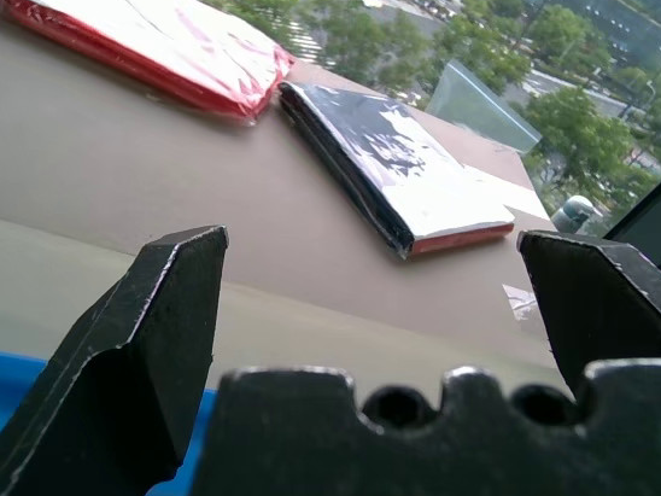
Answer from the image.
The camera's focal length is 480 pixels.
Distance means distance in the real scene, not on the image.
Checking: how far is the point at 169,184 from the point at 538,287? Approximately 9.5 inches.
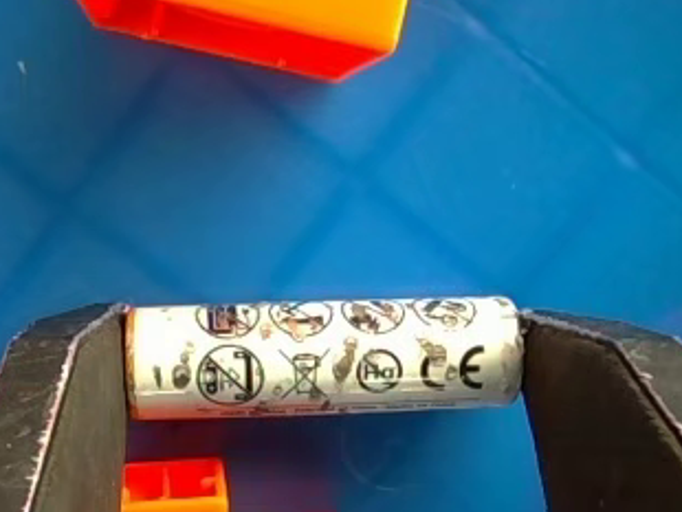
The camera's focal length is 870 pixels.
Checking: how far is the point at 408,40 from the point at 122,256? Approximately 1.8 inches.
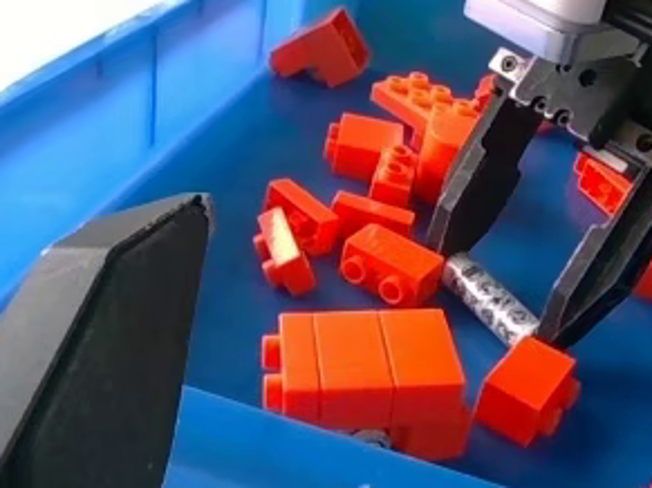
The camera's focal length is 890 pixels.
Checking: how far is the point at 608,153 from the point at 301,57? Approximately 7.3 inches.
